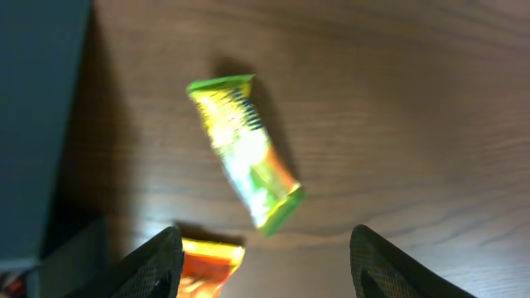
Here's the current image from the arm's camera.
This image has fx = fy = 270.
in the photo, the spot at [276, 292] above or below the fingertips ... Below.
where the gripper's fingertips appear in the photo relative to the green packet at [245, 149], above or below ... Below.
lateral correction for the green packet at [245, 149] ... Left by 0.5 in.
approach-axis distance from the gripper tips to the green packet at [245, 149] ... 3.9 in.
